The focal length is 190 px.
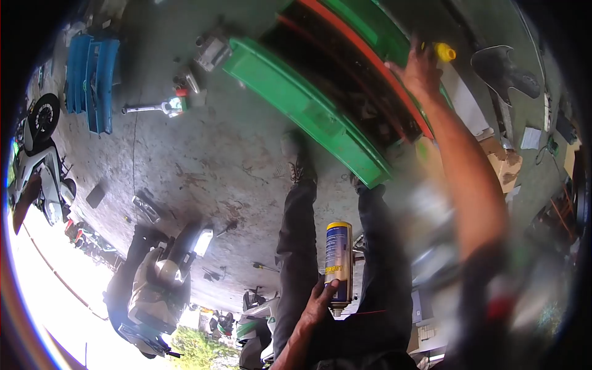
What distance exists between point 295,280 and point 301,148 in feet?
1.500

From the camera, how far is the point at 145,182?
983mm

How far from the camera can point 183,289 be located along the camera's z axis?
918 mm

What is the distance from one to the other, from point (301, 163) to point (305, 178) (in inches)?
2.20

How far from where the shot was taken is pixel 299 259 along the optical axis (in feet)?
1.630

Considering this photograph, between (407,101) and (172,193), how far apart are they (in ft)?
4.287

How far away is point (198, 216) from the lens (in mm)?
1166

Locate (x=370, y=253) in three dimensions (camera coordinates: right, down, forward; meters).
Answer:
(0.207, 0.172, 0.493)

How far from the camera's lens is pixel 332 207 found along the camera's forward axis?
0.941m

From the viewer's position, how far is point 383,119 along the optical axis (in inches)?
23.00

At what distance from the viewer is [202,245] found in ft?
4.818

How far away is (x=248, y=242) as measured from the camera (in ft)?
4.426

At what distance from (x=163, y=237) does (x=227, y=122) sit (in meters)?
1.536

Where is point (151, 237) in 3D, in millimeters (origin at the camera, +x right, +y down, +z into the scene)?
(-1473, 454, 1440)

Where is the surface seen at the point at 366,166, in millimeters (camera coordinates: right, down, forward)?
(194, -73, 512)

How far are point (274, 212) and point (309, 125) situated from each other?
70.4 cm

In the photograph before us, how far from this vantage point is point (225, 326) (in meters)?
4.331
